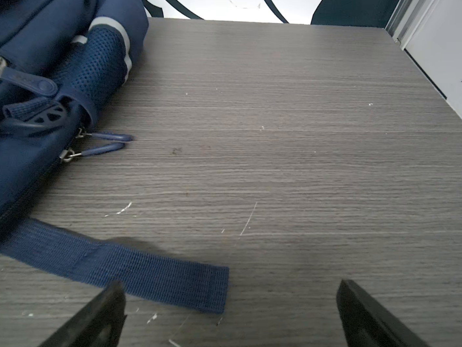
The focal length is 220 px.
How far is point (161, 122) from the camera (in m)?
0.216
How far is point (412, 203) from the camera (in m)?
0.178
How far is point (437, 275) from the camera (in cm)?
14.6
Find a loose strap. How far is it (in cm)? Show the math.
Position in the image: (137, 273)
Endpoints: (7, 238), (226, 293)
Apparent size = sqrt((226 - 7)**2 + (293 - 238)**2) = 226 px
True size ~ 15.0 cm
Depth = focal length * true size / apparent size = 220 * 15.0 / 226 = 14.6 cm
